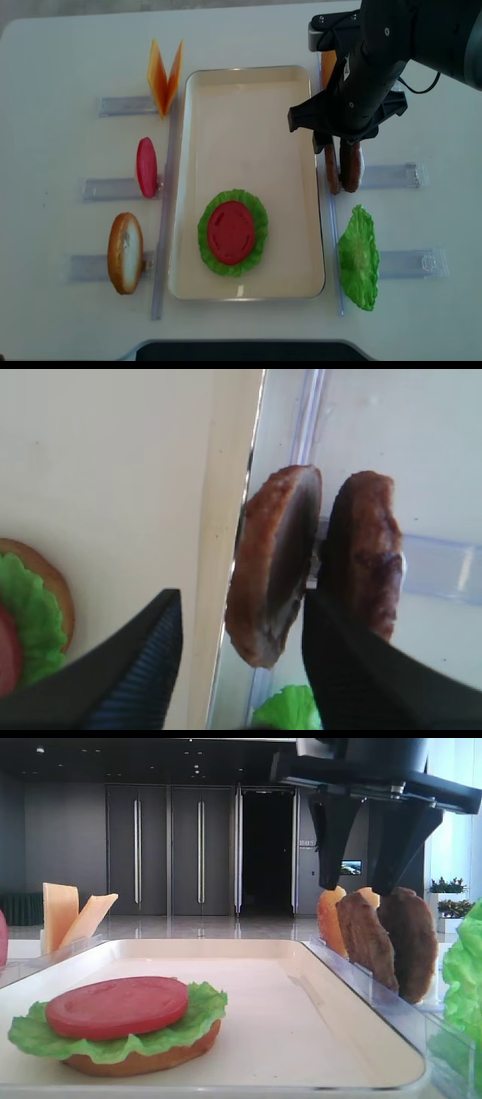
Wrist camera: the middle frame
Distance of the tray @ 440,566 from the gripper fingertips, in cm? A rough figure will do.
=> 14
